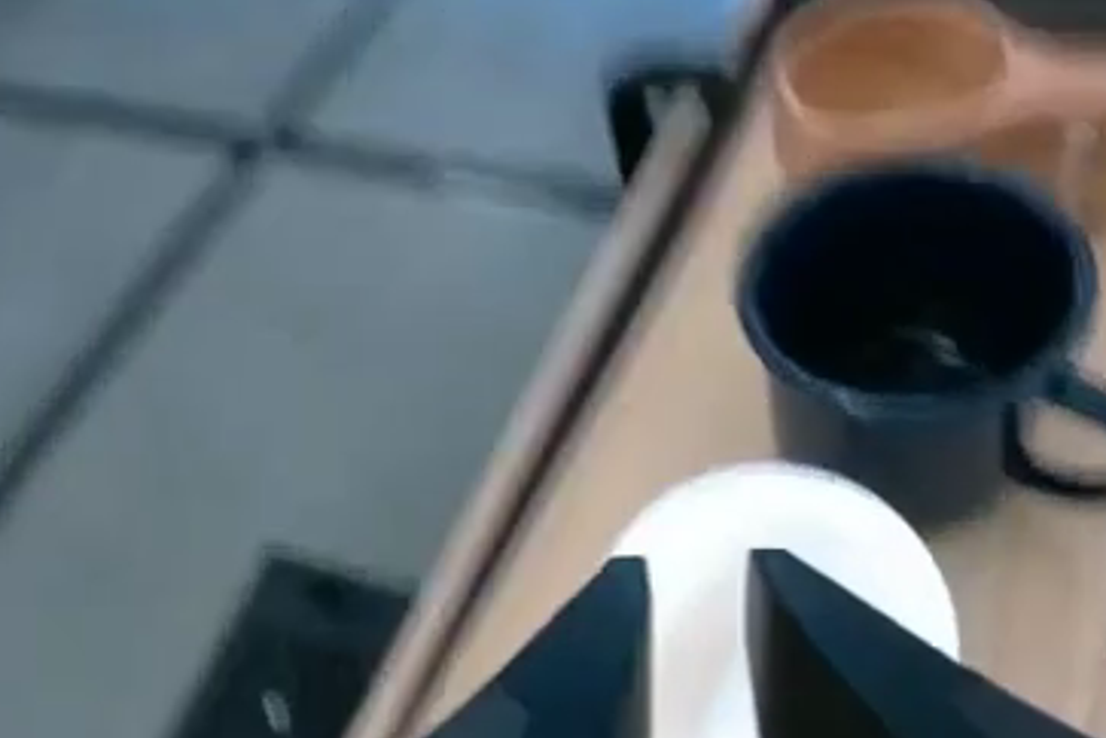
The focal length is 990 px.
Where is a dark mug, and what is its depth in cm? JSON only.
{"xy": [918, 272], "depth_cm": 33.3}
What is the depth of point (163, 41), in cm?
229.1
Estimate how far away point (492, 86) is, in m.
1.978
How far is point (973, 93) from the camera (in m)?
0.393
